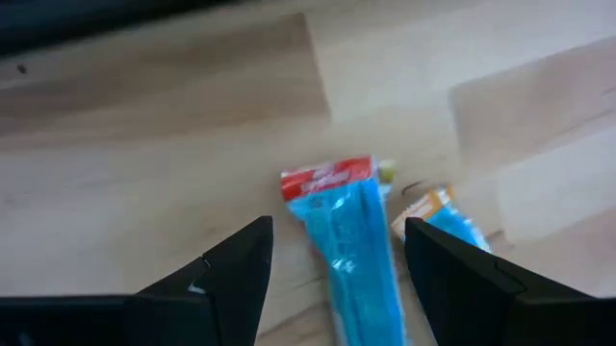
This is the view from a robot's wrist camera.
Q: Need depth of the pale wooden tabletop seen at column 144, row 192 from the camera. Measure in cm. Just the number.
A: 11.6
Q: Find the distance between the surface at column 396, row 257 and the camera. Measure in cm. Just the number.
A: 14.1
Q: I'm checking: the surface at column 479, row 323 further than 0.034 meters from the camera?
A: Yes.
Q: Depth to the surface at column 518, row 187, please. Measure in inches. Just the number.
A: 5.9
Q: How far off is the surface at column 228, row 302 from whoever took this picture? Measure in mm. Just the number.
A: 65
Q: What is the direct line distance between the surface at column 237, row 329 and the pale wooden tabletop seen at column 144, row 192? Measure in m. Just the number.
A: 0.070
